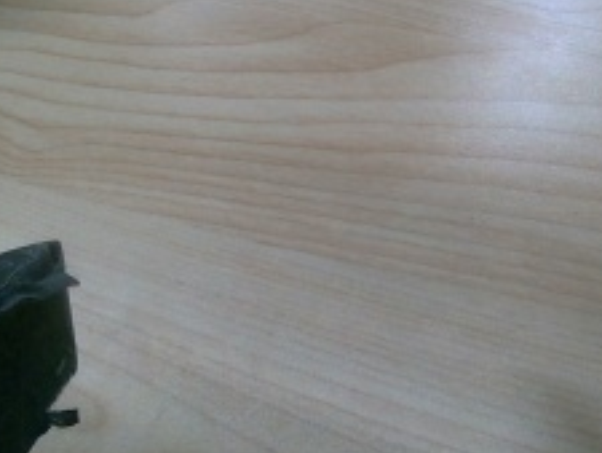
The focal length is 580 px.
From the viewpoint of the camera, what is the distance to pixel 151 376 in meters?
0.12

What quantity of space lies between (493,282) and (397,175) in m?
0.04

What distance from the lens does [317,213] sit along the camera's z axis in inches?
5.52

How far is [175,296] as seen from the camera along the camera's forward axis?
13.0 centimetres

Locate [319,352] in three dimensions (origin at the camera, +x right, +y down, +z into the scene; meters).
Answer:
(0.004, 0.026, 0.119)

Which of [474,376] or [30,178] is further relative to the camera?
[30,178]

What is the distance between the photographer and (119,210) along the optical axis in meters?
0.14

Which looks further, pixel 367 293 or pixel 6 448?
pixel 367 293

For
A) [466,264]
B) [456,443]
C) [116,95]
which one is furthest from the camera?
[116,95]

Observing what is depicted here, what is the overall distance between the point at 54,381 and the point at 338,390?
0.176ft

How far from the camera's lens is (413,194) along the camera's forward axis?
0.14 metres

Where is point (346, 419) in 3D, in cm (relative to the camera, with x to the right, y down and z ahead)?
(0.9, 3.7, 11.1)

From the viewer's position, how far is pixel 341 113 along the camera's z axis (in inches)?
6.29

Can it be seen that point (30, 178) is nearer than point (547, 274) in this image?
No

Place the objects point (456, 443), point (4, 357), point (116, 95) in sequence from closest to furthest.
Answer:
point (4, 357)
point (456, 443)
point (116, 95)

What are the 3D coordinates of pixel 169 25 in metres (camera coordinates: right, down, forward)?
(-0.043, -0.065, 0.190)

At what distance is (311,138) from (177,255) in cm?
4.8

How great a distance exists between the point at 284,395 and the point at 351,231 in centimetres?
4.2

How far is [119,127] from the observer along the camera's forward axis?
0.16 metres

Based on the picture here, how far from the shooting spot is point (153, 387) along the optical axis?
117mm

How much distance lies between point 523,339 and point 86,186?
4.38 inches

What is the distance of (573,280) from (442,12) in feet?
0.33

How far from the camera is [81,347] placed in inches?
4.86
